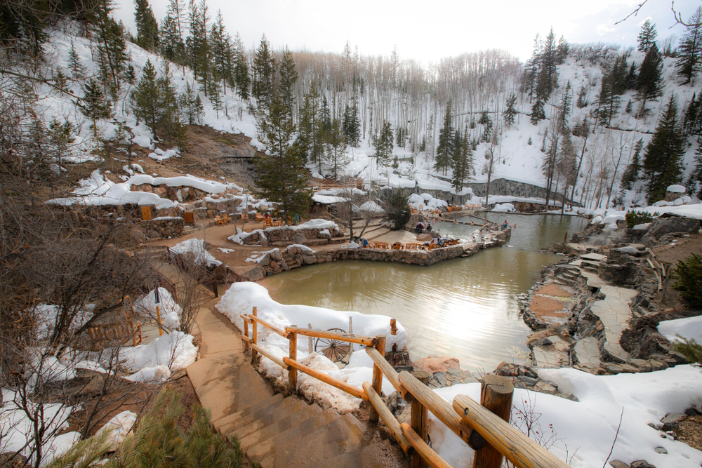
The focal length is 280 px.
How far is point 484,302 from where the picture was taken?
32.4ft

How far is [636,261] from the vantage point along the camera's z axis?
9.24m

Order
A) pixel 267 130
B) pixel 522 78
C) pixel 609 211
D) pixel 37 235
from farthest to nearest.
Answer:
pixel 522 78 > pixel 609 211 > pixel 267 130 > pixel 37 235

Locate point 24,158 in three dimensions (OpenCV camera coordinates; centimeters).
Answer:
(-405, -94, 341)

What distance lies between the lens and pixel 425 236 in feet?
64.8

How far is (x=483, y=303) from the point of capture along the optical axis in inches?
386

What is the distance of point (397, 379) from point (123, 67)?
4060cm

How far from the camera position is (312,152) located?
119 ft

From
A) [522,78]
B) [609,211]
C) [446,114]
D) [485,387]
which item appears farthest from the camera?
[522,78]

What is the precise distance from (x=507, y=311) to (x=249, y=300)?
8.19m

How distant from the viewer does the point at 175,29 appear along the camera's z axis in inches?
1686

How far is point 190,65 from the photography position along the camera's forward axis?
41.9 m

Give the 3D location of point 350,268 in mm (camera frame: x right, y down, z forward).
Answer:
(-18, 1794, 14359)

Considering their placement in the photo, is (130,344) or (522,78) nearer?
(130,344)

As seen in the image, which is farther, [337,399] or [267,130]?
[267,130]

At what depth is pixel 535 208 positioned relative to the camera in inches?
1383

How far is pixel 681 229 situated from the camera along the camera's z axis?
434 inches

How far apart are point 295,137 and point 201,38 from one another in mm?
20635

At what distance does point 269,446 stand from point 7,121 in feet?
14.8

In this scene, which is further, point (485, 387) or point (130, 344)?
point (130, 344)

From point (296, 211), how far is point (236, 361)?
13.1 metres

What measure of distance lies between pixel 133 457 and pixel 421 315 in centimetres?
849

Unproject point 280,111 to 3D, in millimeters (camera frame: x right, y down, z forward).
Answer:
(-4496, -7785, 17547)
